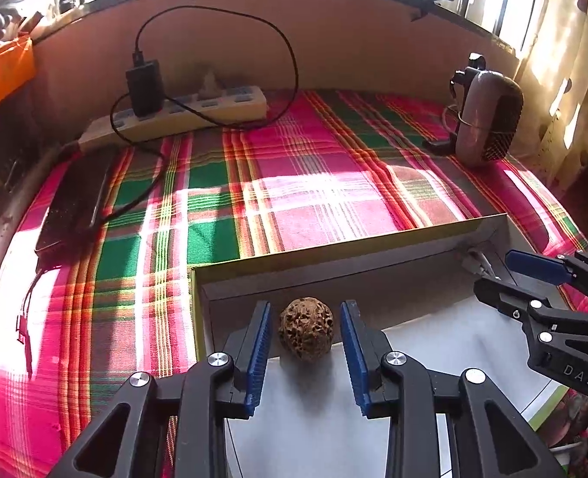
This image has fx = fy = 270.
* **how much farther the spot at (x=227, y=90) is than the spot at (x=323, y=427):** 21 centimeters
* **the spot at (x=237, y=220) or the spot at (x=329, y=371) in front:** the spot at (x=329, y=371)
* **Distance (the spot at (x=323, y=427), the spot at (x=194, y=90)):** 45 centimeters
